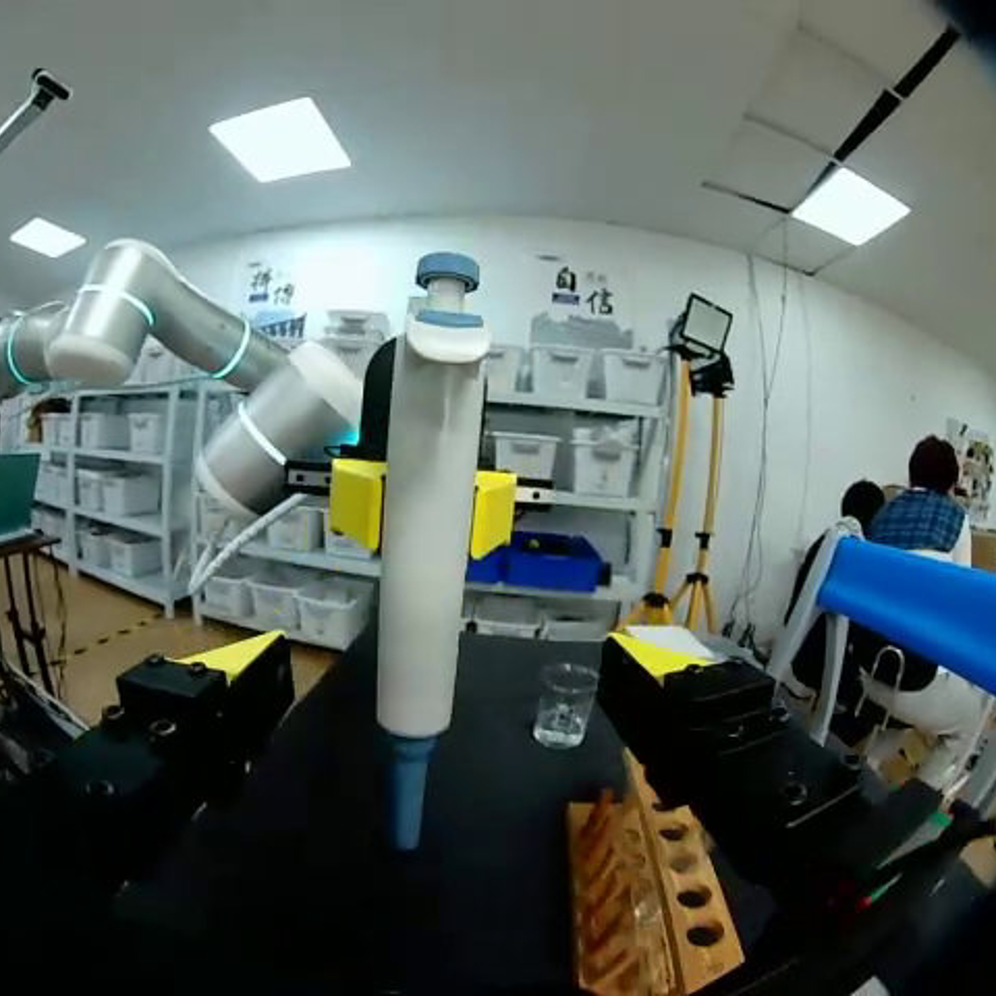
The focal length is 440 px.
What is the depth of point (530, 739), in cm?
43.0
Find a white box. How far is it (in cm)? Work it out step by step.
Pixel: (526, 455)
Opposite edges: (496, 452), (554, 458)
Span in the image = √((554 - 496)² + (458 - 452)²) = 58 px
Physical span ≈ 25.3 cm
Distance from the camera = focal length · physical span / span in the image = 440 · 25.3 / 58 = 191.9 cm
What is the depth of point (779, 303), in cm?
208.6
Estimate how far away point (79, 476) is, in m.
2.328
